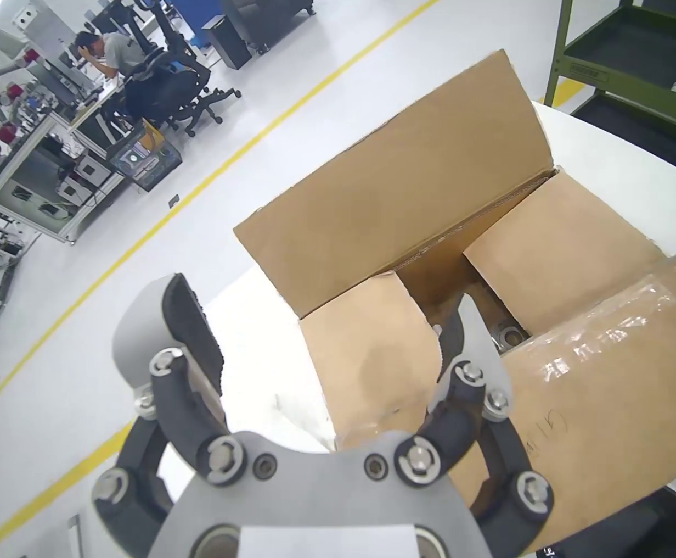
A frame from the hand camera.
Input: Let me know the depth of the surface at [205, 175]. Answer in metres.
Output: 2.05 meters
Input: Order the surface at [226, 26] and the surface at [273, 128] by distance to the camera: which is closest?
Output: the surface at [273, 128]
Input: How far does the surface at [277, 89] lie from the point of view of this shot, in metres?
Output: 2.20 meters
Input: Camera-to-surface at [454, 219] range, in metres?
Output: 0.28 meters
